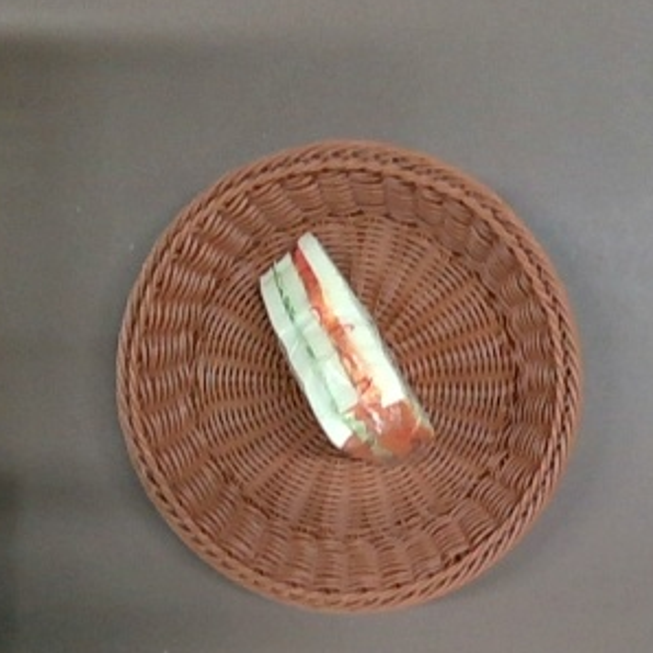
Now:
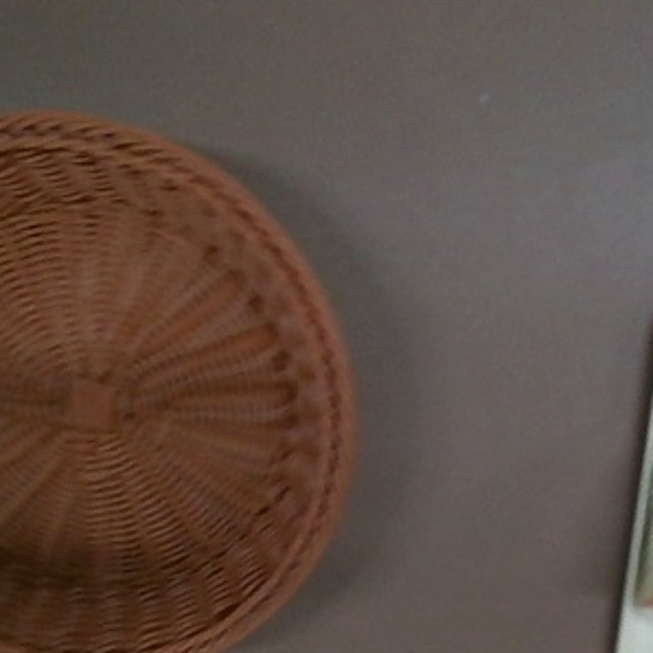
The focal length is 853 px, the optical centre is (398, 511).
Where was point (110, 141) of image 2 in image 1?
[399, 163]
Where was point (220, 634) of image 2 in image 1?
[457, 573]
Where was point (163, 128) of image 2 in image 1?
[417, 157]
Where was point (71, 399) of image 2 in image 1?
hidden
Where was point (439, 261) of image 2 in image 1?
[638, 267]
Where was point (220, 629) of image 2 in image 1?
[459, 569]
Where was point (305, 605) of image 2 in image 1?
[510, 561]
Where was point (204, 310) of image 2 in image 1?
[449, 303]
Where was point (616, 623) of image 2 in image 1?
out of view
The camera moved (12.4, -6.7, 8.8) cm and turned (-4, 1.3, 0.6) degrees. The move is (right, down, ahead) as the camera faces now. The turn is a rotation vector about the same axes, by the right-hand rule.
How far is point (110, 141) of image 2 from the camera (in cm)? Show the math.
Same point in image 1: (399, 163)
Lens distortion: small
With the camera's turn undone = (399, 163) rotated by (4, -1.3, -0.6) degrees = (375, 91)
Disparity in x = 375 - 110 = 265 px
Pixels from centre = 375 - 398 = -23 px
Depth = (focal length · move right - pixels from centre · move ahead) / disparity = (853 · 12.4 - (-23) · 8.8) / 265 = (10577.2 - (-202.4)) / 265 = 10779.6 / 265 = 40.7 cm
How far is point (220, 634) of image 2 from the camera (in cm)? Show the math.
Same point in image 1: (457, 573)
Lens distortion: small
With the camera's turn undone = (457, 573) rotated by (4, -1.3, -0.6) degrees = (438, 513)
Disparity in x = 438 - 220 = 218 px
Pixels from centre = 438 - 398 = 40 px
Depth = (focal length · move right - pixels from centre · move ahead) / disparity = (853 · 12.4 - 40 · 8.8) / 218 = (10577.2 - 352) / 218 = 10225.2 / 218 = 46.9 cm
